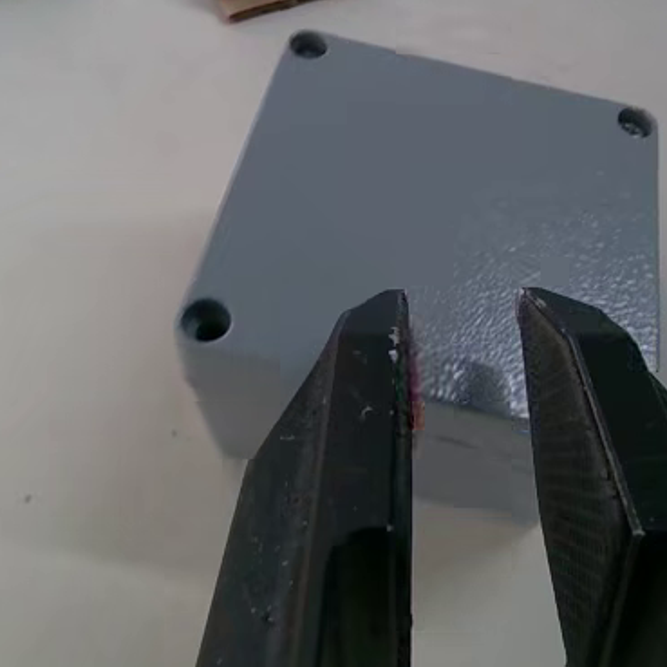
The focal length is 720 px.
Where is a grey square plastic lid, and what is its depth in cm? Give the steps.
Location: (454, 185)
Edge pixels: (225, 201), (656, 303)
Span in pixels = sqrt((656 - 225)**2 + (303 - 201)**2) = 443 px
Physical span ~ 7.5 cm
Depth = focal length * physical span / span in pixels = 720 * 7.5 / 443 = 12.2 cm
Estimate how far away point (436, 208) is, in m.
0.129
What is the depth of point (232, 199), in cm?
12.4
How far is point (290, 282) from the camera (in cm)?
11.6
